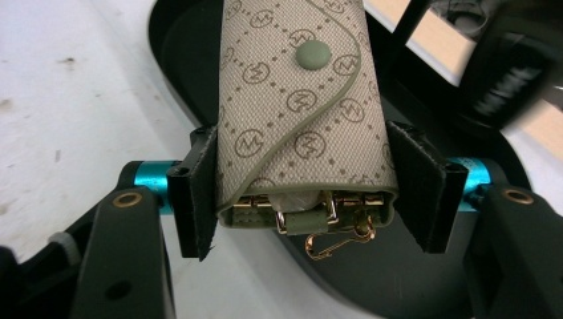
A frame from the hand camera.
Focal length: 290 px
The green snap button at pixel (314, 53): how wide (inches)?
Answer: Just about 0.4in.
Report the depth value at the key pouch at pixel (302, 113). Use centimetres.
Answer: 8.5cm.
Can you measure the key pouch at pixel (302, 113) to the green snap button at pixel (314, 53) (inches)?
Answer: My estimate is 0.8in.
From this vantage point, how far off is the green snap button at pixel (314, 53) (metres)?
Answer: Around 0.090m.
